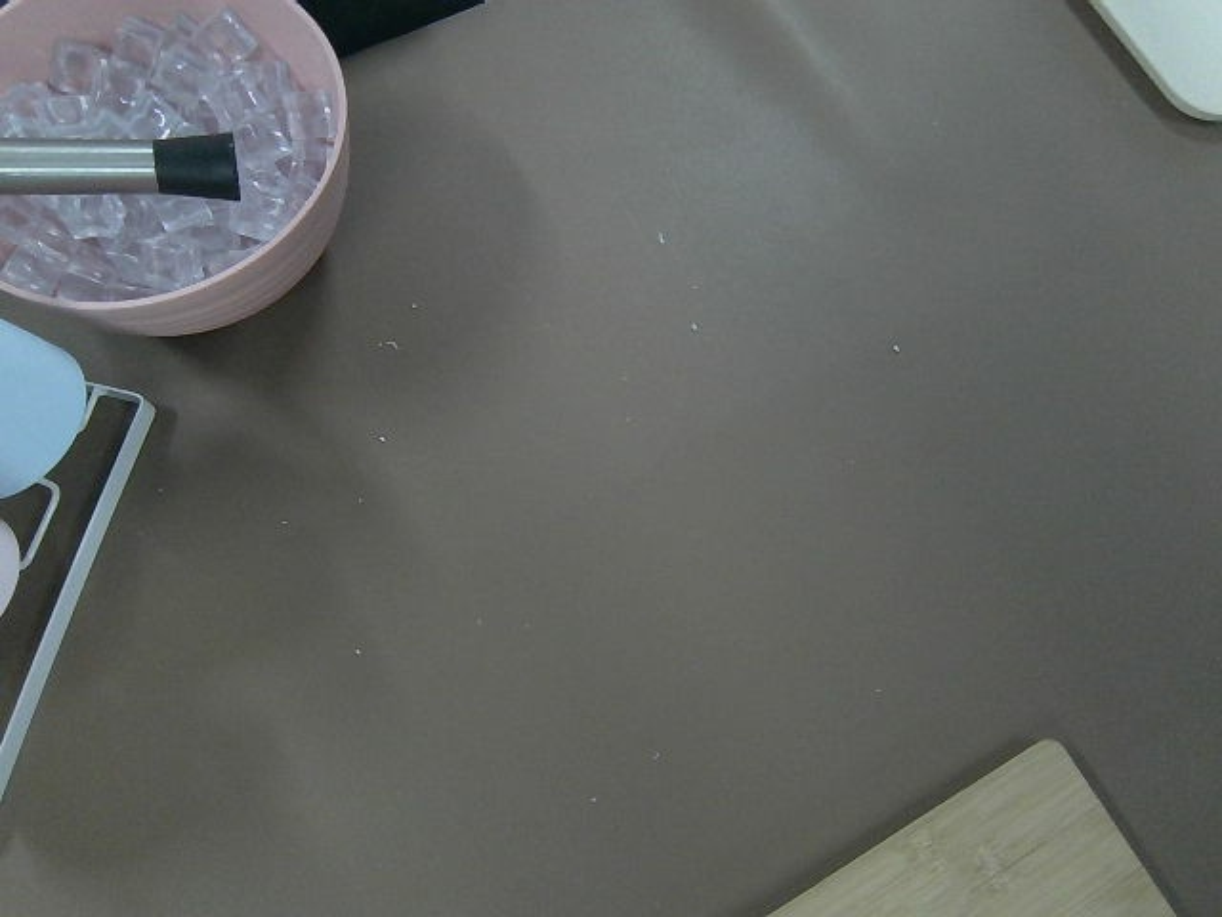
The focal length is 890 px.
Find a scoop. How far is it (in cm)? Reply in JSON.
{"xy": [193, 167], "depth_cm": 41.6}
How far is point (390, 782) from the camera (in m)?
0.413
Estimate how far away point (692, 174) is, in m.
0.526
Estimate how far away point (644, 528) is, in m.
0.456
